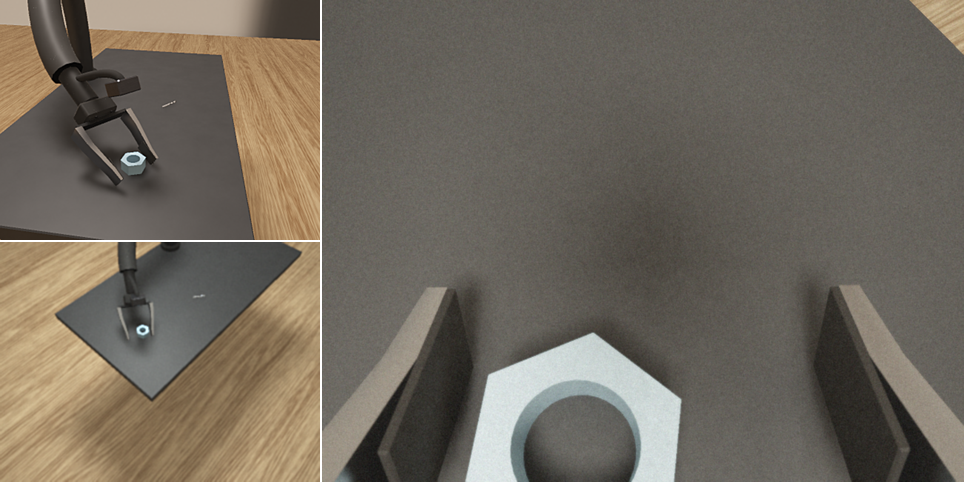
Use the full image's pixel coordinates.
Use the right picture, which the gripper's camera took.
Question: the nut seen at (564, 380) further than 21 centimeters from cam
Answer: nope

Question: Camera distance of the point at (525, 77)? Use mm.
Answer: 171 millimeters

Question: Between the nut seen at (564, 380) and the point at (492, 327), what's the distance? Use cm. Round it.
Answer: 3 centimeters

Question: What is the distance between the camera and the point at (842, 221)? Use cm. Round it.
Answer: 16 centimeters

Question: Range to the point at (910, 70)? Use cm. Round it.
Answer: 18 centimeters

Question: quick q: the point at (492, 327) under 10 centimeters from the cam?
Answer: nope

